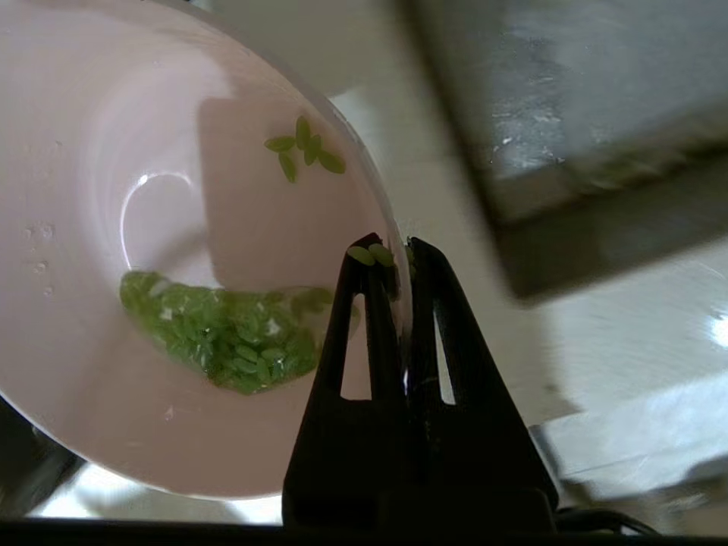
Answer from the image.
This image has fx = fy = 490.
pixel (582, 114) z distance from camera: 50.8 centimetres.
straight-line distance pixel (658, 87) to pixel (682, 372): 28.7 centimetres.
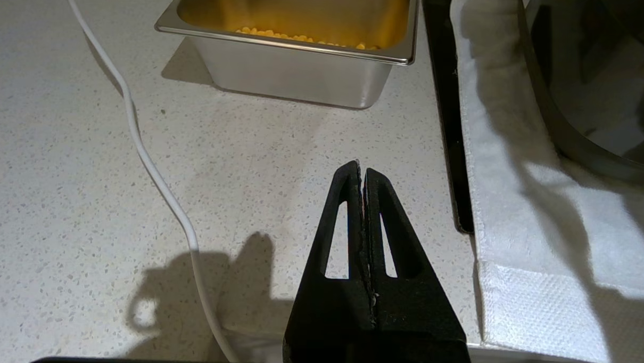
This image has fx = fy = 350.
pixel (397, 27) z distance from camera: 37.6 centimetres.
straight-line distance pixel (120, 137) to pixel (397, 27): 32.4 centimetres.
